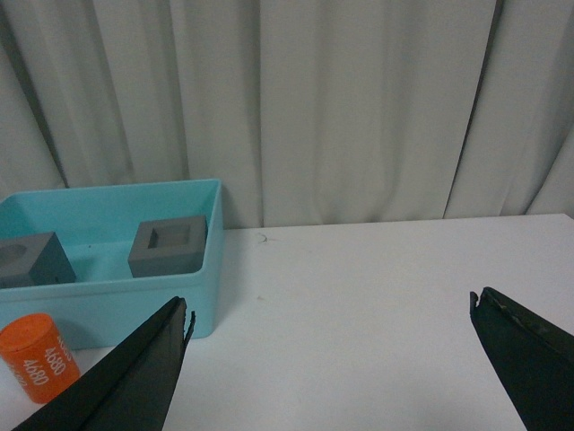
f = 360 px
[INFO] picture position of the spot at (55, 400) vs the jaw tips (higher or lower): Lower.
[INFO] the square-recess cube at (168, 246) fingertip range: 38.8 cm.
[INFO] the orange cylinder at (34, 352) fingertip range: 33.9 cm.
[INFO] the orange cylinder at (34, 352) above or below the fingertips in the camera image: Below.
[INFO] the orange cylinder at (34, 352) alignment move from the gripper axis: Left by 23.8 cm, down by 19.5 cm.
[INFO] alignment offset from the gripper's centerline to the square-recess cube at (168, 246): Left by 16.1 cm, down by 18.7 cm.
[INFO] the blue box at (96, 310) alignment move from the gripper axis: Left by 21.1 cm, down by 20.1 cm.
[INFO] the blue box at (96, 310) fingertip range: 35.4 cm.
